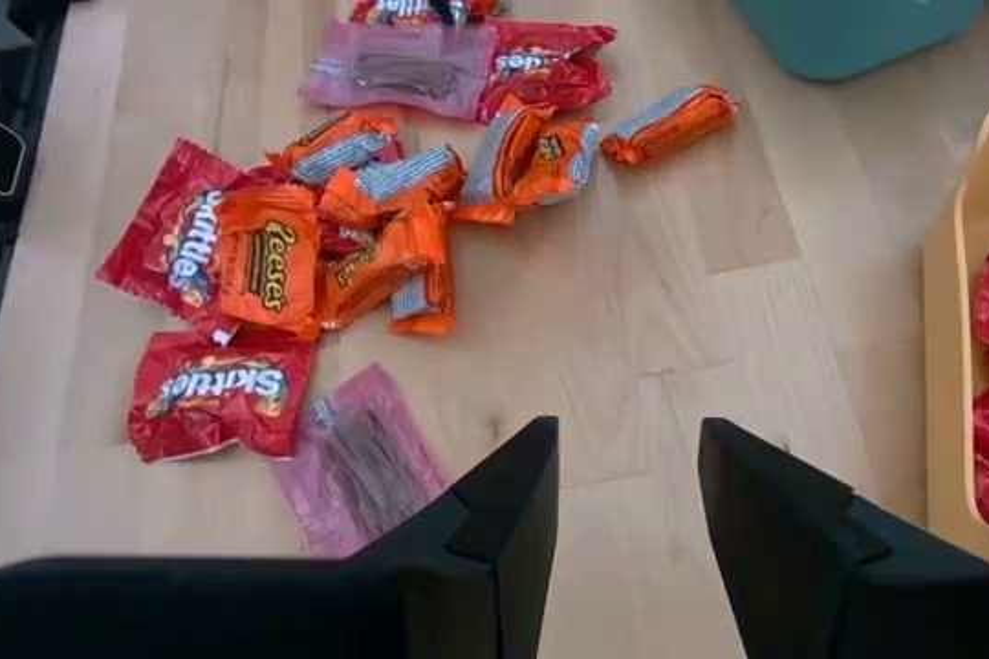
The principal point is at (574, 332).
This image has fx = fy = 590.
Estimate the pink packet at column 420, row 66's position minus the fingertip point, component-wise along the camera axes x right, y down, z forward, in mm.

-104, -178, 239

